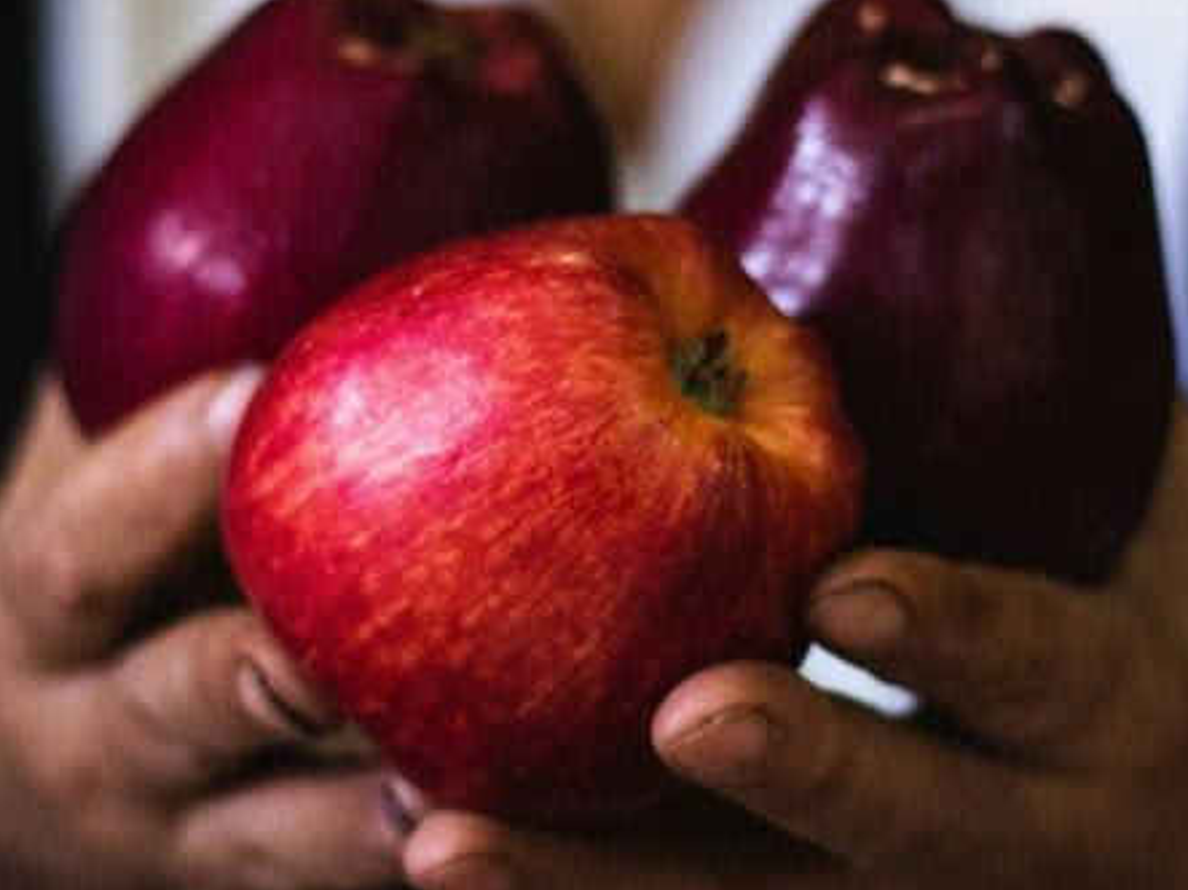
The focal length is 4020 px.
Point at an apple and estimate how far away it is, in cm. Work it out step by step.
Location: (540, 505)
Edge pixels: (304, 666), (803, 328)
Span in pixels = √((803 − 304)² + (666 − 328)²) = 603 px
Physical span ≈ 7.6 cm
Depth = focal length × physical span / span in pixels = 4020 × 7.6 / 603 = 50.7 cm
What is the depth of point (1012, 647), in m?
0.51
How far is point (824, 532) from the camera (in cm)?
51.0
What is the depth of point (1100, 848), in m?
0.56
